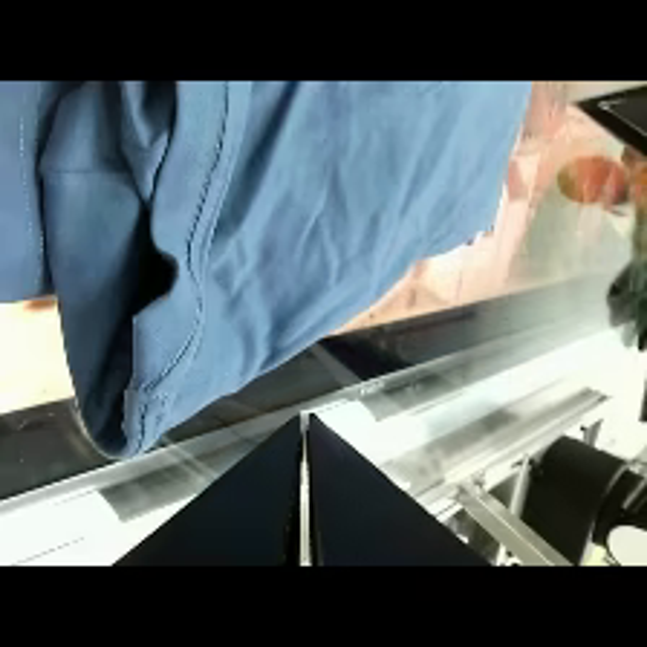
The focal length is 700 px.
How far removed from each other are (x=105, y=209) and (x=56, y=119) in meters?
0.037

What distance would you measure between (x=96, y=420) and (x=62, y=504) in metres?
0.066

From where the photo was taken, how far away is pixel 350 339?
0.451 metres

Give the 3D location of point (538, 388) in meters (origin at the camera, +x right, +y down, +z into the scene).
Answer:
(0.239, 0.054, 0.699)

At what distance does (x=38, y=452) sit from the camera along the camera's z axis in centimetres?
31.1

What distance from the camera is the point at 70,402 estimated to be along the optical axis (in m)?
0.315

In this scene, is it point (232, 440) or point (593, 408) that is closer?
point (232, 440)

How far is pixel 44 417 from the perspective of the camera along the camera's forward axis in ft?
1.007

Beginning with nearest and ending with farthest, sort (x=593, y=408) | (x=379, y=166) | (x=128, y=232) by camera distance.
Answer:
(x=128, y=232) → (x=379, y=166) → (x=593, y=408)

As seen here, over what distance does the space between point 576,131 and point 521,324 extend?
170 millimetres

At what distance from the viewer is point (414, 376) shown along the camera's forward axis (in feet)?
1.701

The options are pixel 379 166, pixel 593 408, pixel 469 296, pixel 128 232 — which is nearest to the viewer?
pixel 128 232

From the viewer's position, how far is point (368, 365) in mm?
474

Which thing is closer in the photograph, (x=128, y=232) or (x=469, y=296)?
(x=128, y=232)

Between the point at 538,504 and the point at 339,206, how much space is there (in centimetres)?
46.4

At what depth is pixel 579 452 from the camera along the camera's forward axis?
0.706 meters

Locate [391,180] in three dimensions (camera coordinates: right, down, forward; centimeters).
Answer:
(5.2, -8.9, 39.9)

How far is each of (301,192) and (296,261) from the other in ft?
0.120

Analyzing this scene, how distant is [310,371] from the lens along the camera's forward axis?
42.9 cm

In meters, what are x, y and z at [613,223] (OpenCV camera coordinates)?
(0.311, -0.111, 0.692)

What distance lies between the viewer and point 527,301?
616mm

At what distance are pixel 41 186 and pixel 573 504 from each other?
1.963 feet

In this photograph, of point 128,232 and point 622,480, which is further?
point 622,480
